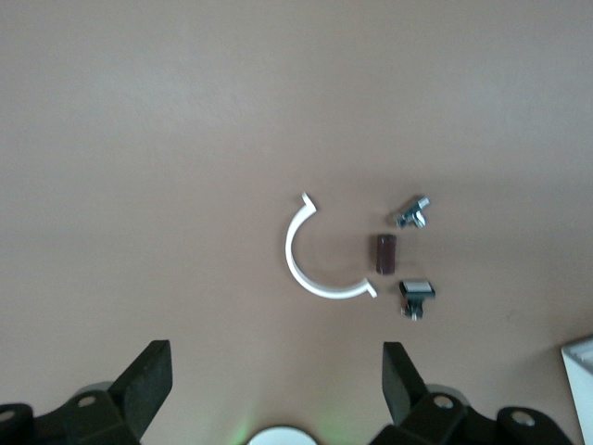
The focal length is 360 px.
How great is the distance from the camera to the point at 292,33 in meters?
0.51

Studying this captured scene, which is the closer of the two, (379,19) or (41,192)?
(379,19)

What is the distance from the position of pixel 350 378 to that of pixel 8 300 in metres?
0.61

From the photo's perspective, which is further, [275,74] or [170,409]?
[170,409]

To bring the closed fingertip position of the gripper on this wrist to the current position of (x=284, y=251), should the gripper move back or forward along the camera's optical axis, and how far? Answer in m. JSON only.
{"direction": "forward", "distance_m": 0.424}

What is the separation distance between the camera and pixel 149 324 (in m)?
0.62

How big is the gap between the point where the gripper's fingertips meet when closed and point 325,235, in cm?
42.2

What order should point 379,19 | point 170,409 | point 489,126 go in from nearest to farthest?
point 379,19 < point 489,126 < point 170,409

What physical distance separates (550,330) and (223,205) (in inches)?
23.67

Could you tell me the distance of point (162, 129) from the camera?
1.769 ft

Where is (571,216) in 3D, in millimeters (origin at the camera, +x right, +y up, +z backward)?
(435, 16, -570)

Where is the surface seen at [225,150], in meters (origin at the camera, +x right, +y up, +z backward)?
(-0.112, 0.115, -0.547)

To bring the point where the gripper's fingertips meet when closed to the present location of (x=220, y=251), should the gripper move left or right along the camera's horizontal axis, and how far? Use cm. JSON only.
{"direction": "left", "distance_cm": 11.8}

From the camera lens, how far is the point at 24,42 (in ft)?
1.67

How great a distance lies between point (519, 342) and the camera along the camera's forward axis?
0.63 metres

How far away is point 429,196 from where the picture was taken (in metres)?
0.56

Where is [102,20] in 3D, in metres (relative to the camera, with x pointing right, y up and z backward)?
(-0.278, 0.290, -0.501)

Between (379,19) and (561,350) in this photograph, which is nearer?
(379,19)

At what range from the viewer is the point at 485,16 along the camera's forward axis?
1.631ft

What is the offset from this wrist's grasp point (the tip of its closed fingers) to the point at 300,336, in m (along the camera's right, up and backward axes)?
(0.012, -0.131, -0.464)

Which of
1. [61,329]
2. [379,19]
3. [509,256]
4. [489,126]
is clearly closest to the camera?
[379,19]

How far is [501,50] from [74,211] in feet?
2.27

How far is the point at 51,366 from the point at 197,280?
328 millimetres

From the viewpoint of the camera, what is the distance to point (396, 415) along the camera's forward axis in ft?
0.43

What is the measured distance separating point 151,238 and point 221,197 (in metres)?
0.14

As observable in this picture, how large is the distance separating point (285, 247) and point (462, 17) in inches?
16.39

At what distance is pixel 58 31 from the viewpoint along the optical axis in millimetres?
505
